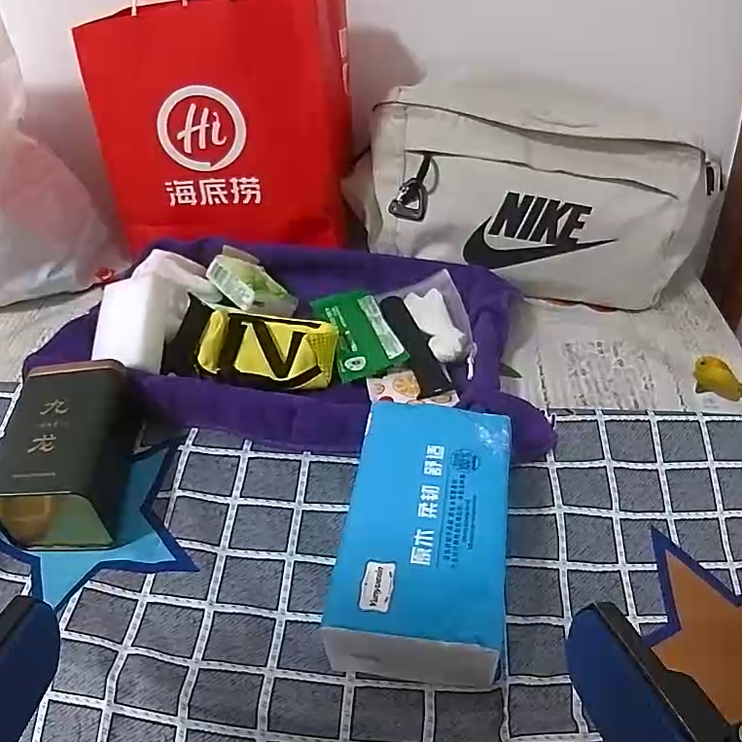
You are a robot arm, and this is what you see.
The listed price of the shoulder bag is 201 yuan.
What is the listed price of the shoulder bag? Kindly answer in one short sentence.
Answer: The listed price of the shoulder bag is 201 yuan.
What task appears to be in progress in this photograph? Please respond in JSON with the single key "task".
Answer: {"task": "sorting or picking up household items with a gripper"}
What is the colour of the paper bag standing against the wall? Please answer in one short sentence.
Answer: The paper bag is red.
Can you estimate how wide the blue tissue pack at <425, 539> actually is in centimeters? No need to be exact.
Answer: About 9 cm across.
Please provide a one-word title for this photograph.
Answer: Belongings
Work out how far the blue tissue pack at <425, 539> is from the camera's viewpoint. Answer in centimeters. No need to be exact.
Answer: It's about 29 cm away.
